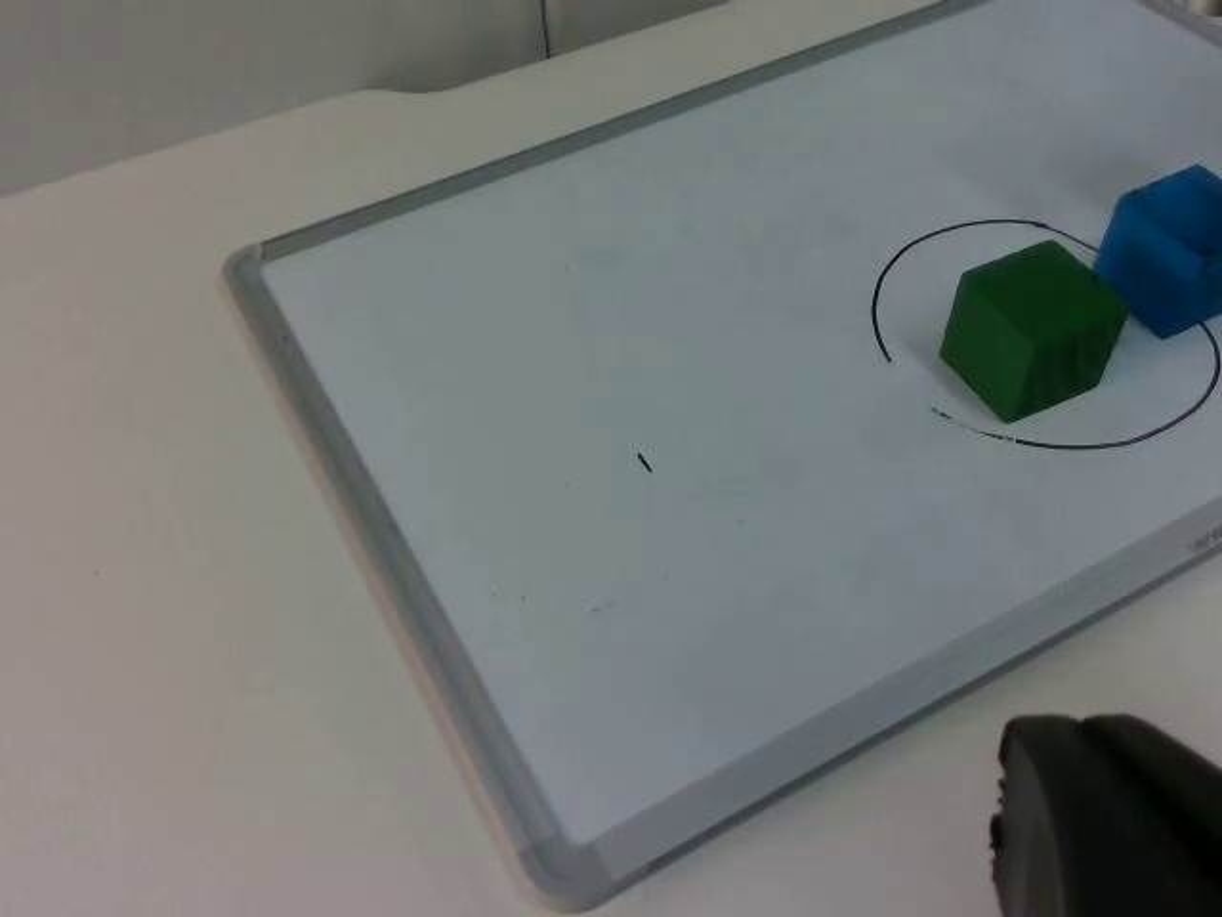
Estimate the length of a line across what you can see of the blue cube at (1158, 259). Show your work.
Real size ≈ 6.7 cm
Endpoints: (1158, 182), (1158, 335)
Size in the image = 335 - 182 = 153 px
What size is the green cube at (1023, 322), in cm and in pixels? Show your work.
Real size ≈ 7.5 cm
Endpoints: (971, 270), (1090, 389)
Size in the image = √((1090 - 971)² + (389 - 270)²) = 168 px
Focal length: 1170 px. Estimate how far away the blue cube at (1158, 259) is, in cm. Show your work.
Distance = focal length · real size / size in the image = 1170 · 6.7 / 153 = 51.2 cm
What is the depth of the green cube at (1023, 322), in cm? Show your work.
Distance = focal length · real size / size in the image = 1170 · 7.5 / 168 = 52.2 cm
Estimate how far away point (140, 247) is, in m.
0.628
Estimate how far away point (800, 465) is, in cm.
50.2
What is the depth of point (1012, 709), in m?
0.427
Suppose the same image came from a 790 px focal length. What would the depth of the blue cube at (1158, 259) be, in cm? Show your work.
Distance = focal length · real size / size in the image = 790 · 6.7 / 153 = 34.6 cm
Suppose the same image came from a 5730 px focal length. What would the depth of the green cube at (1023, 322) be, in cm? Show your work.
Distance = focal length · real size / size in the image = 5730 · 7.5 / 168 = 255.8 cm
